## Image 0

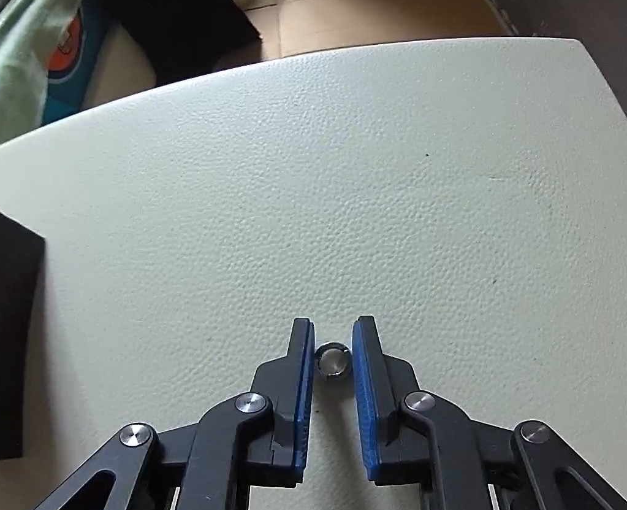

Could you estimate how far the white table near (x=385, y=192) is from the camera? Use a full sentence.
Relative to the camera, the white table near (x=385, y=192) sits at a depth of 144 mm.
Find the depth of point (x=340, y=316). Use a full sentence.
Relative to the camera, point (x=340, y=316) sits at a depth of 133 mm.
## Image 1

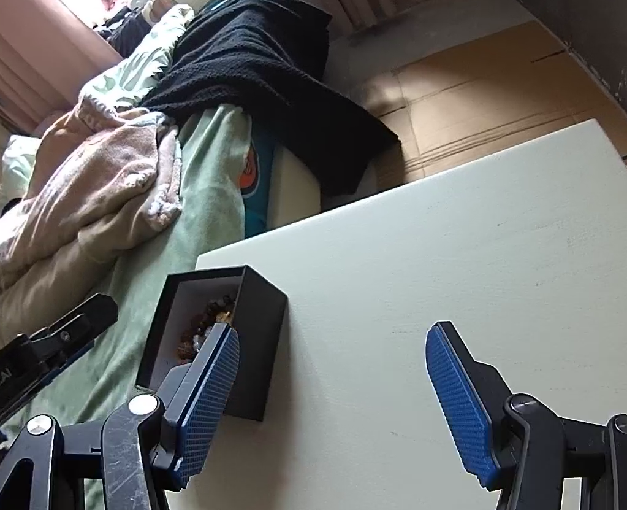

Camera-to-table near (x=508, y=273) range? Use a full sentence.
The camera's distance to the table near (x=508, y=273) comes out to 237 mm.
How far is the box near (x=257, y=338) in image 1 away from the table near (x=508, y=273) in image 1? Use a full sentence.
Going straight from the box near (x=257, y=338) in image 1 to the table near (x=508, y=273) in image 1 covers 194 mm.
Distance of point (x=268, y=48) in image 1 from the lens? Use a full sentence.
Seen from the camera, point (x=268, y=48) in image 1 lies at a depth of 788 mm.
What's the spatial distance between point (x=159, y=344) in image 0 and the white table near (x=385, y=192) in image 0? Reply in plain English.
Straight-line distance, point (x=159, y=344) in image 0 to the white table near (x=385, y=192) in image 0: 107 mm.
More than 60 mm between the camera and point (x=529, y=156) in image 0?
yes
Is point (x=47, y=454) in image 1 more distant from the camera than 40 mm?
yes
